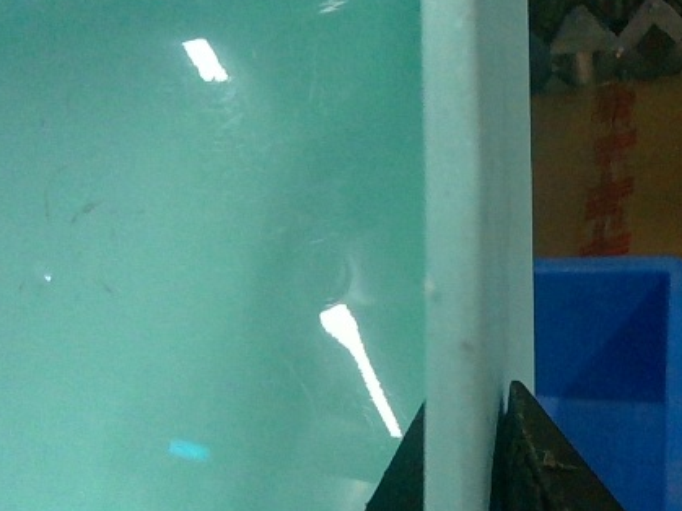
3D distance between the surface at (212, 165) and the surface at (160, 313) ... 0.041 m.
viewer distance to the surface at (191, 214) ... 0.171 m.
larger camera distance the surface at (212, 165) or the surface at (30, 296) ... The surface at (30, 296).
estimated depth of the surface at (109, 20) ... 0.178 m.
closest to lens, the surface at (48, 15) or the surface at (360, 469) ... The surface at (360, 469).
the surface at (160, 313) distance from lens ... 0.175 m.
